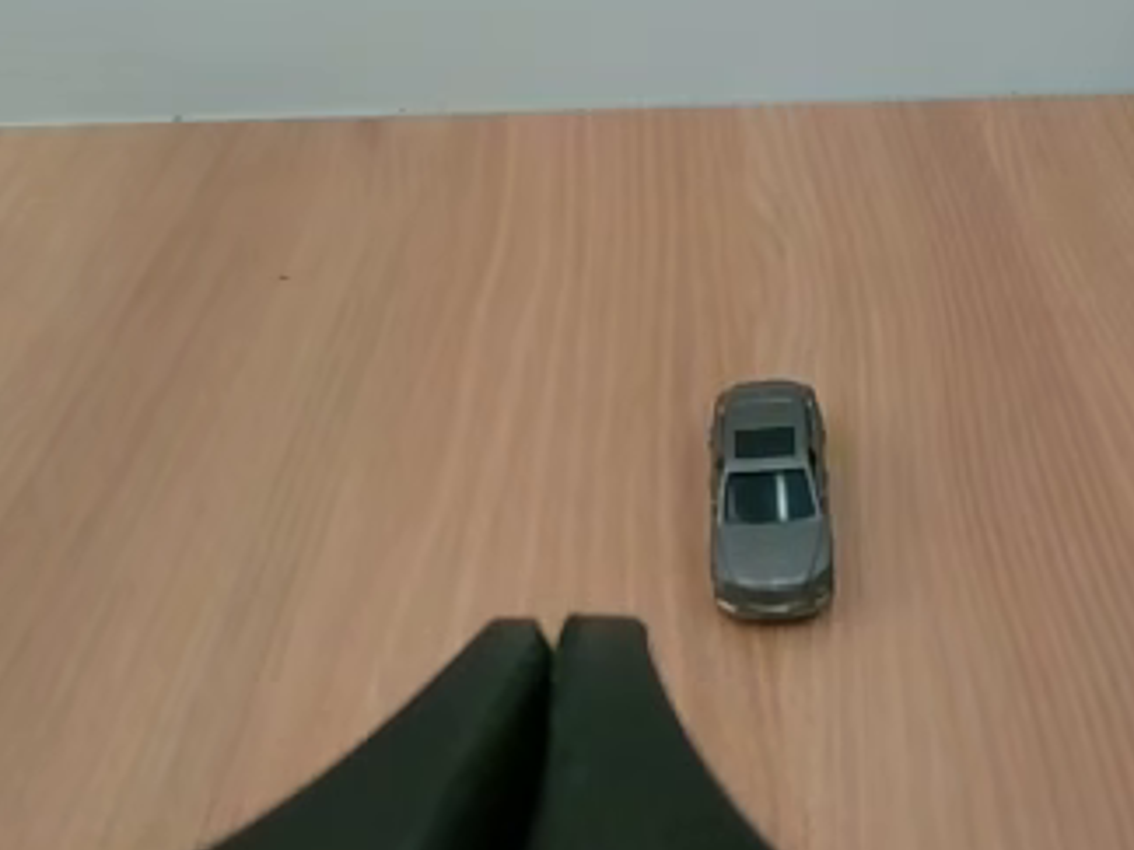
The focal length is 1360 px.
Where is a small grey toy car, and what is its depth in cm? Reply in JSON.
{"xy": [768, 431], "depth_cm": 30.3}
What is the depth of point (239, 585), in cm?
30.0
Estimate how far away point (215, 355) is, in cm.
37.0
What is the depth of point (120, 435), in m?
0.343
